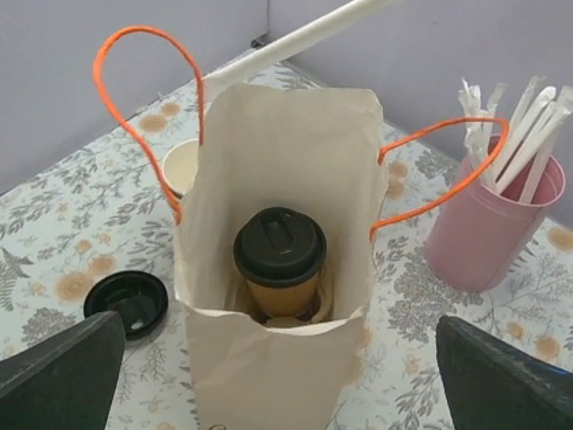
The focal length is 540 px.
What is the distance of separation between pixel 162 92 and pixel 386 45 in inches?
13.78

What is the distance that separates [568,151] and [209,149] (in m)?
0.521

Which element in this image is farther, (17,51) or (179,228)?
(17,51)

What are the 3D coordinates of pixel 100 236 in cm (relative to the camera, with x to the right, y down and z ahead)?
(-22.9, 2.6, 65.7)

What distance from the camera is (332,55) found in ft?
2.961

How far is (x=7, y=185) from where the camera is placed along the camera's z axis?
2.299 feet

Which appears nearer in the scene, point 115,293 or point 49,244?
point 115,293

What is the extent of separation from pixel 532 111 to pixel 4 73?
1.954ft

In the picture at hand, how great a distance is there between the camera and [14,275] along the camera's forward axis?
609mm

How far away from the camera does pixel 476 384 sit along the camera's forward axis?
11.7 cm

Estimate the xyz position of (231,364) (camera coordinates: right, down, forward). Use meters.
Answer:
(-0.038, 0.105, 0.369)

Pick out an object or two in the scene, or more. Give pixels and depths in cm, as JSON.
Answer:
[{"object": "loose black lid", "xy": [126, 301], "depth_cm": 59.2}]

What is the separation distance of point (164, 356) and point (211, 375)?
0.192 m

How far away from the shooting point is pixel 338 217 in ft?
1.685

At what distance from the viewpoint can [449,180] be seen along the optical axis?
0.772 meters

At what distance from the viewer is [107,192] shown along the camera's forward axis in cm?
70.5

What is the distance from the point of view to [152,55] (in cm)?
79.8

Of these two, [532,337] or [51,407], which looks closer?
[51,407]
